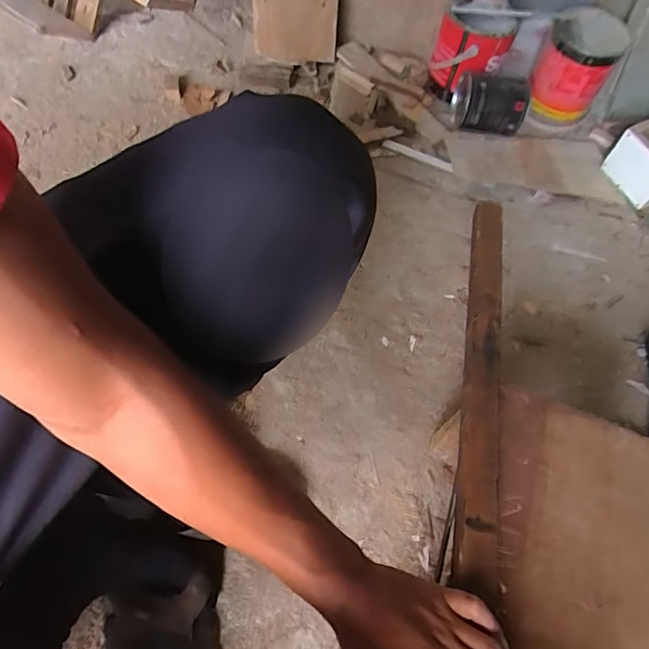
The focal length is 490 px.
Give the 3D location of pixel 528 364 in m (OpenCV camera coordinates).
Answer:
(0.315, 0.062, 0.756)

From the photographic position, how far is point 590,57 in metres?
0.950

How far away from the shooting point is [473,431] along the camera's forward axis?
45.4 centimetres

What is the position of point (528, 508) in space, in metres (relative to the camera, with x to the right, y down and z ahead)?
(0.184, 0.166, 0.441)

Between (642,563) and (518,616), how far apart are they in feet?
0.412

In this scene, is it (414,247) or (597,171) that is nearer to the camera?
(414,247)

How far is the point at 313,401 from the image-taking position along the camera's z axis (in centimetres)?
69.6

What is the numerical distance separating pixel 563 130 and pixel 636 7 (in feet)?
0.952

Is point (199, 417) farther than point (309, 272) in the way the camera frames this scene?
No

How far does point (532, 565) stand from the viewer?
42.0 cm

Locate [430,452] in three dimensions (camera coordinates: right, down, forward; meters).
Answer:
(0.142, 0.173, 0.660)

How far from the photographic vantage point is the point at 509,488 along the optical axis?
449mm

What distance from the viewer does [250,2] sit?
1.112 metres

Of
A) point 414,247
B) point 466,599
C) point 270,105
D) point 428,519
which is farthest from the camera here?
point 414,247

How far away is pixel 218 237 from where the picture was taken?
0.325 m

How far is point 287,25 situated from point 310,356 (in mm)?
796

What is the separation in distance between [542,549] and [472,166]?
74.2cm

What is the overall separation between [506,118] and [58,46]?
97.9cm

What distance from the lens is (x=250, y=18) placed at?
114.2 centimetres

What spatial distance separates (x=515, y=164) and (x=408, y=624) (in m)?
0.878

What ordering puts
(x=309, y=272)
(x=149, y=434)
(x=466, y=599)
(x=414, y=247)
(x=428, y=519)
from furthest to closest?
(x=414, y=247) → (x=428, y=519) → (x=466, y=599) → (x=309, y=272) → (x=149, y=434)

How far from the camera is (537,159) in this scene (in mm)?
979

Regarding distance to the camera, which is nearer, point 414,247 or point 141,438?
point 141,438
